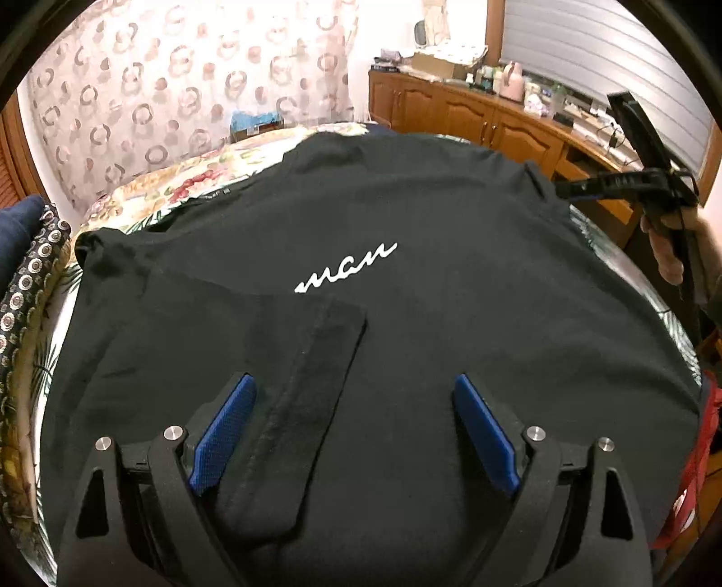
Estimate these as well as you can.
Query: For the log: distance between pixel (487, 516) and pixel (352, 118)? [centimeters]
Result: ~223.0 centimeters
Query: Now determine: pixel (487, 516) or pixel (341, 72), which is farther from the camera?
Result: Pixel (341, 72)
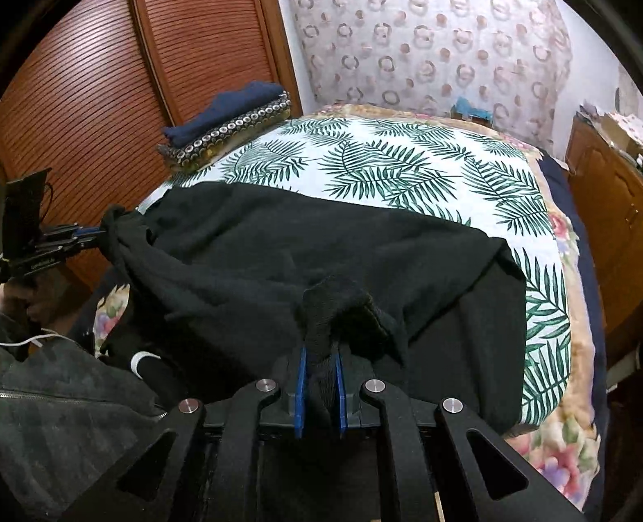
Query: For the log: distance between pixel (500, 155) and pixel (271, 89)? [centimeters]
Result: ~50.1 centimeters
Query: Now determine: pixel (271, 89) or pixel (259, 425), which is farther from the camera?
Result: Pixel (271, 89)
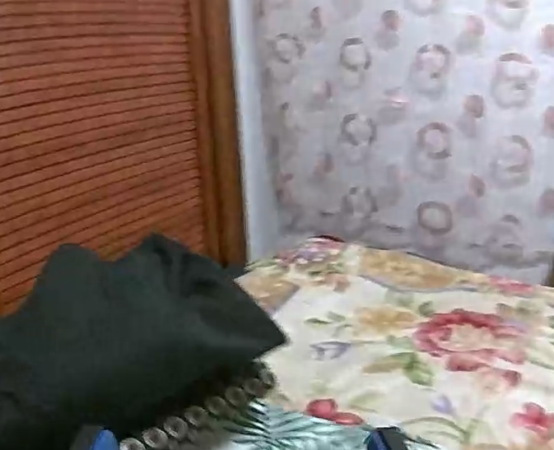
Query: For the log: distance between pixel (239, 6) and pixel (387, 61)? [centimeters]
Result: ~71.6 centimeters
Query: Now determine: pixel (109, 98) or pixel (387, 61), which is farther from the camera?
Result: Pixel (387, 61)
